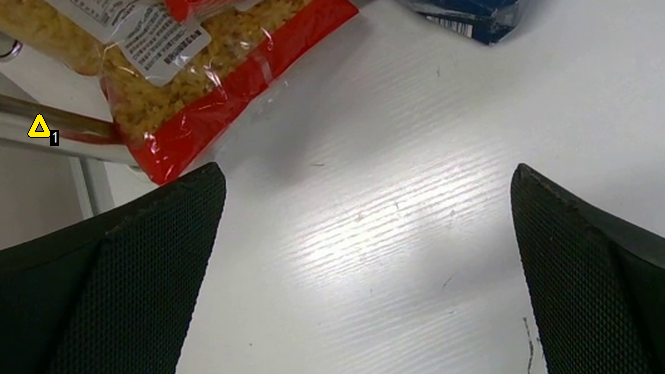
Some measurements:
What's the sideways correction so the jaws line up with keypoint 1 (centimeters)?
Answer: 16.9 left
